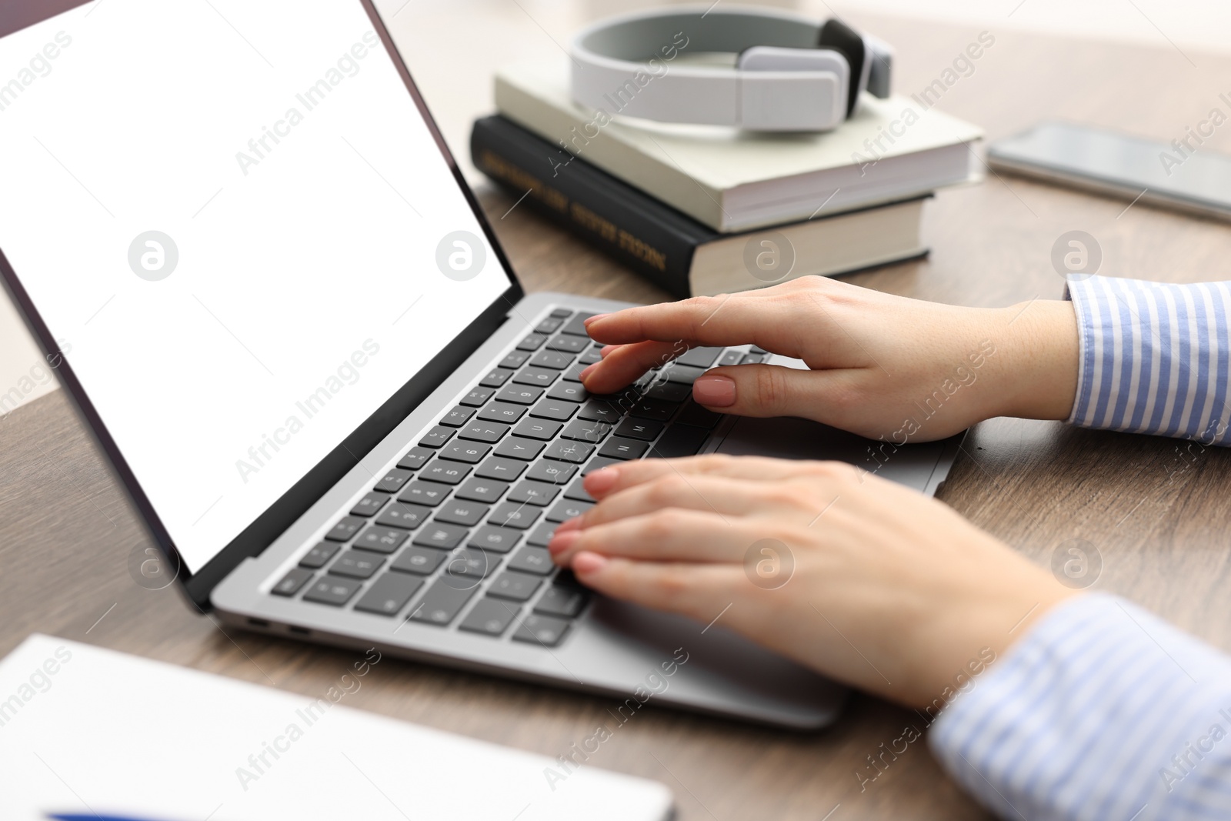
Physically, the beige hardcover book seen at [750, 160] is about 22.6 cm in length.
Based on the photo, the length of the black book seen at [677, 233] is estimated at 21.7 cm.
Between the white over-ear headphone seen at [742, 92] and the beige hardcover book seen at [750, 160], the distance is 3.7 cm.
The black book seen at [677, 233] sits 70.7 cm from the camera.
